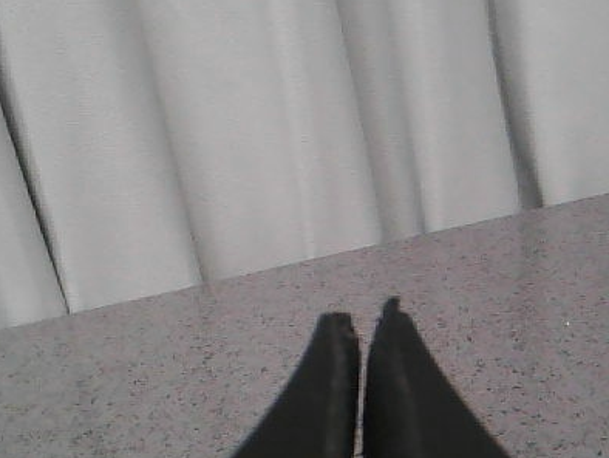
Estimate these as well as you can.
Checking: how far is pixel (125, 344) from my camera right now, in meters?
approx. 0.567 m

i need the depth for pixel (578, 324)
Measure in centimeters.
approx. 49.1 cm

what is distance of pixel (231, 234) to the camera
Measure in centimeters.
approx. 66.9 cm

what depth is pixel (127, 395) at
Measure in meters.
approx. 0.504 m

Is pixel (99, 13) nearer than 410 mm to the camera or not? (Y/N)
N

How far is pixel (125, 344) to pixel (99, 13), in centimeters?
approx. 24.0 cm

